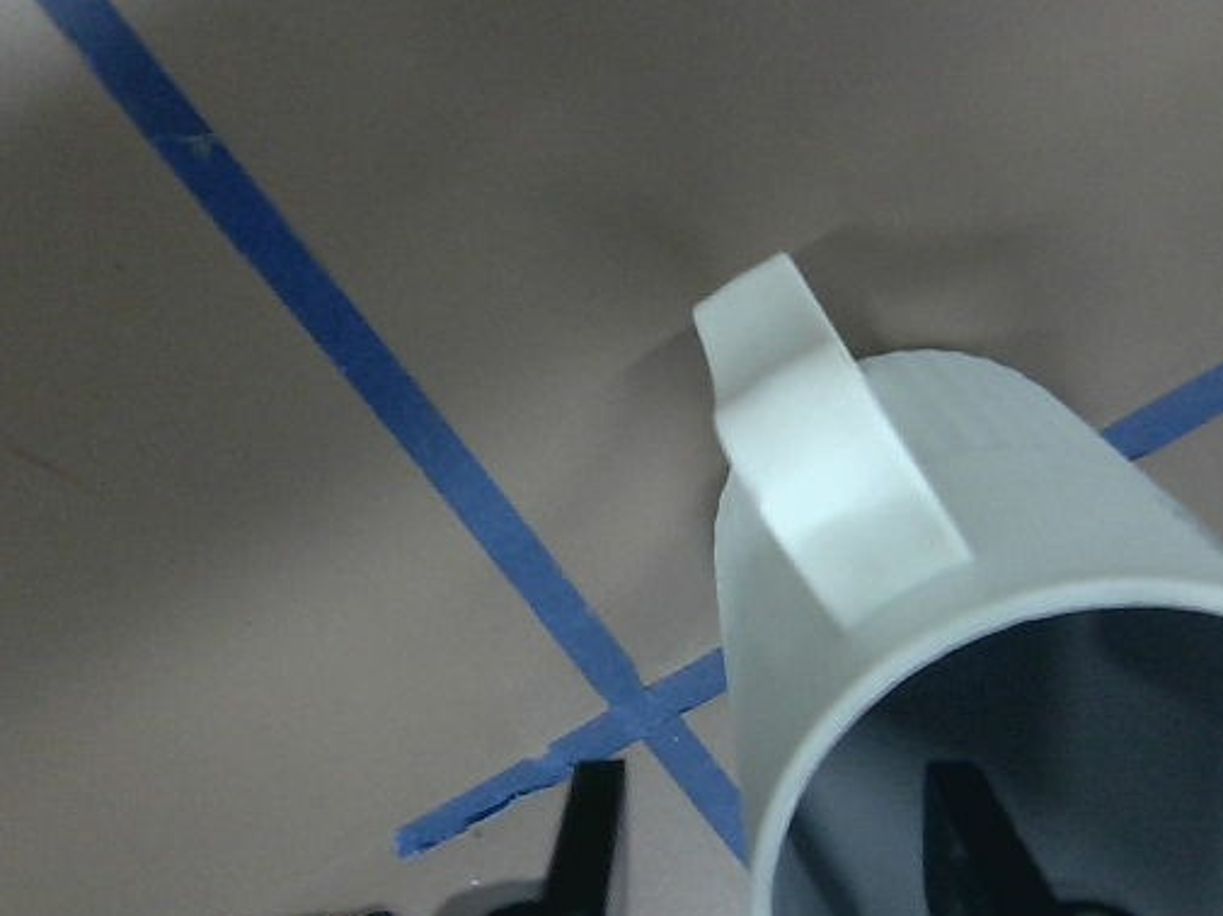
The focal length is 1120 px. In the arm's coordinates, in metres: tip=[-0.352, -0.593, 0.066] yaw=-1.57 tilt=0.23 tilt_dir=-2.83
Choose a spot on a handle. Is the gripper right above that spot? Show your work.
Handle: at (836, 485)
Where the gripper would land: (771, 831)
Gap right in the image ~ 0.005 m
Gap up in the image ~ 0.058 m
Image right, in the arm's axes = (cos(yaw), sin(yaw)) = (cos(-1.57), sin(-1.57)) = (0.001, -1.000)
Image up, in the arm's axes = (-sin(yaw), cos(yaw)) = (1.000, 0.001)
Move = gap right * image right + gap up * image up = 0.005 * (0.001, -1.000) + 0.058 * (1.000, 0.001) = (0.058, -0.005) m
Goal = tip + move = (-0.352, -0.593) + (0.058, -0.005) = (-0.294, -0.598) m
Length of the move = sqrt(0.058**2 + (-0.005)**2) = 0.058 m
Lined up (within 0.02 m)? 0.058 >= 0.02, so no
